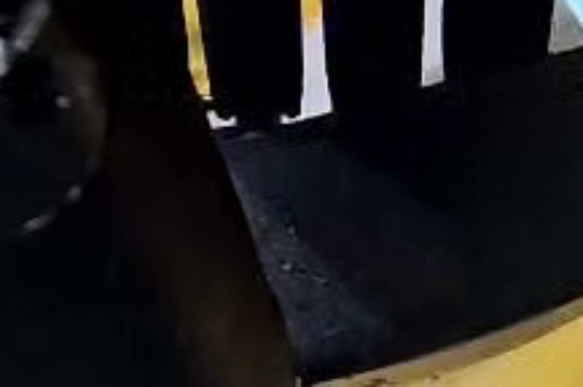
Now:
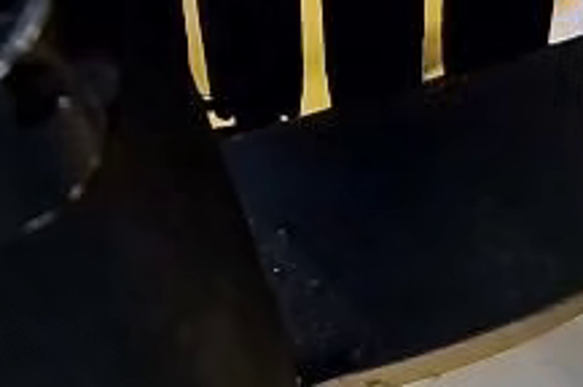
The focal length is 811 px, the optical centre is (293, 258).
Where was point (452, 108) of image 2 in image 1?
on the gripper
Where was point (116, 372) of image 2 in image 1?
on the gripper
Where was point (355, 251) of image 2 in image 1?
moved
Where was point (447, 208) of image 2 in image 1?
moved
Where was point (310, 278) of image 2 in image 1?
moved
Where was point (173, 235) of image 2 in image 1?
on the gripper
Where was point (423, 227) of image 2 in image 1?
moved
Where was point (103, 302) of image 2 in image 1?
on the gripper
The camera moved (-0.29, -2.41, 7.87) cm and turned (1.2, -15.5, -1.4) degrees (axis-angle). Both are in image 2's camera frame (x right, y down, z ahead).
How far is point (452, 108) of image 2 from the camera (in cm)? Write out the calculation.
Same point in image 1: it moves with the camera, so can't triangulate
Depth ≈ 8.7 cm
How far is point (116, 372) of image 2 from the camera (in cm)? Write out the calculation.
Same point in image 1: it moves with the camera, so can't triangulate
Depth ≈ 6.2 cm
